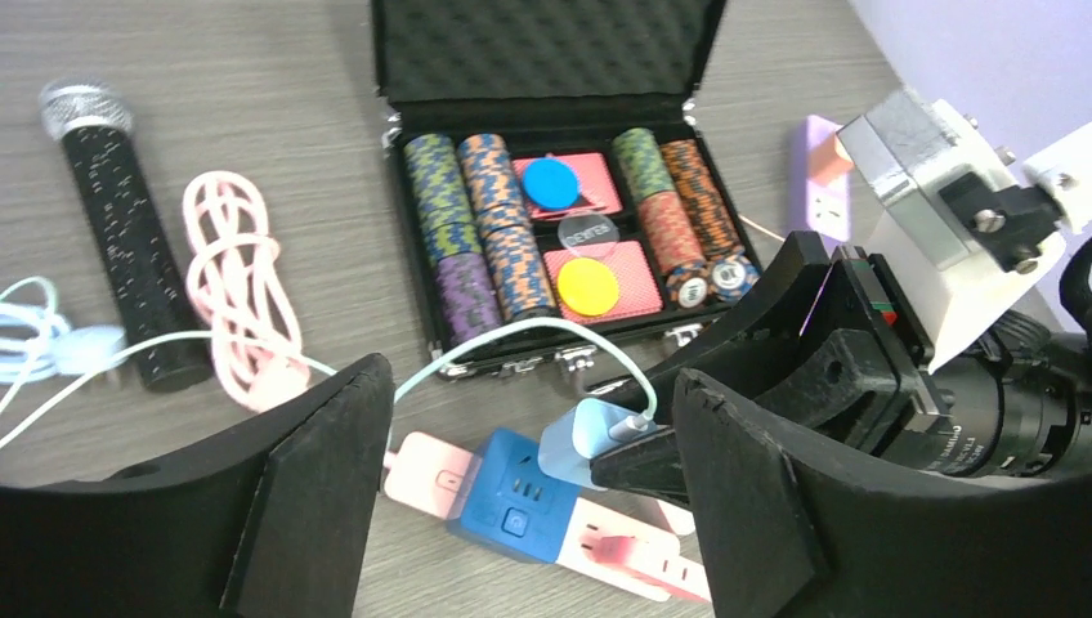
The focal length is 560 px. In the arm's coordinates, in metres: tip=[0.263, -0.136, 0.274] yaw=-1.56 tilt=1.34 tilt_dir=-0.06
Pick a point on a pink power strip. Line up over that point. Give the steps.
Pink power strip: pixel (430, 464)
Spot straight below the gripper: (439, 497)
Offset right in the picture: about -0.008 m
Offset up in the picture: about 0.020 m
Picture right, in the arm's axes = (cos(yaw), sin(yaw)) = (cos(-1.56), sin(-1.56)) = (0.011, -1.000)
Picture up, in the arm's axes = (-sin(yaw), cos(yaw)) = (1.000, 0.011)
Move = offset right * picture right + offset up * picture up = -0.008 * (0.011, -1.000) + 0.020 * (1.000, 0.011) = (0.020, 0.008) m
Goal = tip + move = (0.263, -0.136) + (0.020, 0.008) = (0.283, -0.128) m
Distance to move = sqrt(0.020^2 + 0.008^2) = 0.022 m
Already lined up (within 0.02 m)? 0.022 >= 0.02, so no
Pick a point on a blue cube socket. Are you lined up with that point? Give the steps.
Blue cube socket: pixel (513, 505)
Spot straight below the gripper: (439, 497)
Offset right in the picture: about 0.034 m
Offset up in the picture: about -0.010 m
Picture right, in the arm's axes = (cos(yaw), sin(yaw)) = (cos(-1.56), sin(-1.56)) = (0.011, -1.000)
Picture up, in the arm's axes = (-sin(yaw), cos(yaw)) = (1.000, 0.011)
Move = offset right * picture right + offset up * picture up = 0.034 * (0.011, -1.000) + (-0.010) * (1.000, 0.011) = (-0.010, -0.034) m
Goal = tip + move = (0.263, -0.136) + (-0.010, -0.034) = (0.253, -0.170) m
Distance to move = sqrt((-0.010)^2 + (-0.034)^2) = 0.035 m
Lined up (within 0.02 m)? 0.035 >= 0.02, so no
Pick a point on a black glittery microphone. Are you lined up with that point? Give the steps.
Black glittery microphone: pixel (85, 112)
Spot straight below the gripper: (439, 497)
Offset right in the picture: about -0.257 m
Offset up in the picture: about 0.231 m
Picture right, in the arm's axes = (cos(yaw), sin(yaw)) = (cos(-1.56), sin(-1.56)) = (0.011, -1.000)
Picture up, in the arm's axes = (-sin(yaw), cos(yaw)) = (1.000, 0.011)
Move = offset right * picture right + offset up * picture up = -0.257 * (0.011, -1.000) + 0.231 * (1.000, 0.011) = (0.228, 0.260) m
Goal = tip + move = (0.263, -0.136) + (0.228, 0.260) = (0.491, 0.124) m
Distance to move = sqrt(0.228^2 + 0.260^2) = 0.346 m
Lined up (within 0.02 m)? 0.346 >= 0.02, so no
